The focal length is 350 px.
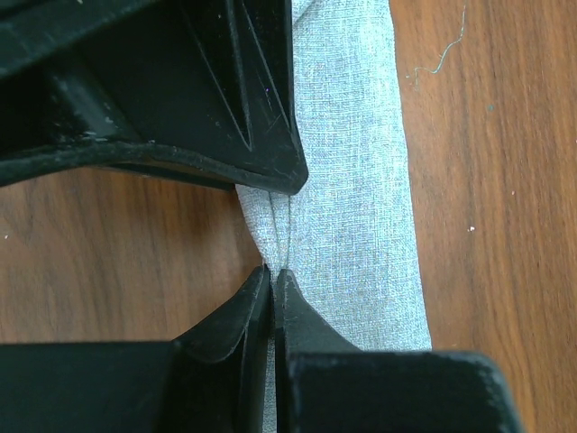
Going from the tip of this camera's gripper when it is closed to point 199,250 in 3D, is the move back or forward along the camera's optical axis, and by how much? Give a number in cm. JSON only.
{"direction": "forward", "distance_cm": 1.9}

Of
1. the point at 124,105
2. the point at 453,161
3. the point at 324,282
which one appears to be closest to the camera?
the point at 124,105

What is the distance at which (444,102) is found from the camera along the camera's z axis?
0.604 ft

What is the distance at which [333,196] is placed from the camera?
6.35 inches

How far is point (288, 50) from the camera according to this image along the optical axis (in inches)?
4.09

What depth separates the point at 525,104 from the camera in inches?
7.42

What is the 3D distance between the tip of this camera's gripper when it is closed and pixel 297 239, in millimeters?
20

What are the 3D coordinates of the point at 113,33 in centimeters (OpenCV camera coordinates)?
(-3.7, -3.8, 7.1)

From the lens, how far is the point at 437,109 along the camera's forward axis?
183mm

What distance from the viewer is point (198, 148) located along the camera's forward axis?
0.091m

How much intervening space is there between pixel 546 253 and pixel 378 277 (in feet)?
0.327

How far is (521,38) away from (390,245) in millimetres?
140

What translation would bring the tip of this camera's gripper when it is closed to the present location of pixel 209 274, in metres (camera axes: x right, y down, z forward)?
(-0.032, 0.002, 0.019)

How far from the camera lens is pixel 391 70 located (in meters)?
0.170

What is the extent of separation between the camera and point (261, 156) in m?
0.112

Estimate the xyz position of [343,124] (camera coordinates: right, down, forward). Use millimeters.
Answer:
(23, -44, 165)

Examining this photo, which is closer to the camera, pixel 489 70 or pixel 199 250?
pixel 199 250

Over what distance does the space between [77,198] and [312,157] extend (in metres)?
0.112

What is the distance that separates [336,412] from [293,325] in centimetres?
5.8

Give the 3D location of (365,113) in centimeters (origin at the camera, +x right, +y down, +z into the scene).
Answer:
(3.4, -5.0, 16.7)

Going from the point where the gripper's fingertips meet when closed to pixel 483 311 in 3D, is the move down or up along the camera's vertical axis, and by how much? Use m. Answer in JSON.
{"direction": "down", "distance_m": 0.023}

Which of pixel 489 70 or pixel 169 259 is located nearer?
pixel 169 259

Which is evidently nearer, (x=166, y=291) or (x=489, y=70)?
(x=166, y=291)

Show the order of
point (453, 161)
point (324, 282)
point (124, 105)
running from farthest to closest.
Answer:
point (453, 161), point (324, 282), point (124, 105)

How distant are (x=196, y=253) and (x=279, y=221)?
0.045 metres

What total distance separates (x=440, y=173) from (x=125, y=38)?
15.6cm

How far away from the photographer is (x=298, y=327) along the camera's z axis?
0.281ft
